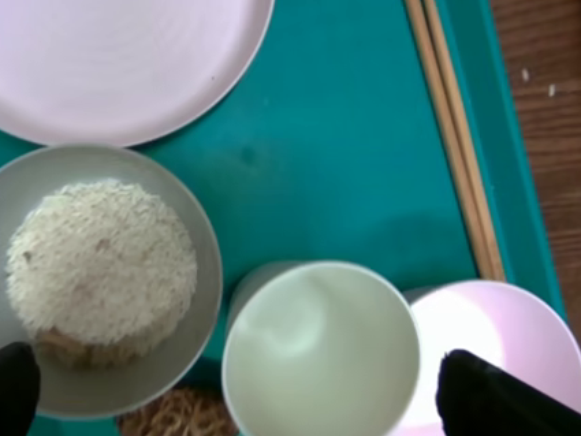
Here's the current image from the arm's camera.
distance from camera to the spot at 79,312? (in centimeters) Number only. 21.0
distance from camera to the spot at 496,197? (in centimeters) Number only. 27.8
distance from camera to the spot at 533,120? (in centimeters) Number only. 28.6
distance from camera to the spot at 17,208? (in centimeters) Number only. 20.2
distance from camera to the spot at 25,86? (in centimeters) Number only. 21.3
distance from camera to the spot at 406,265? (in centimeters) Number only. 26.8
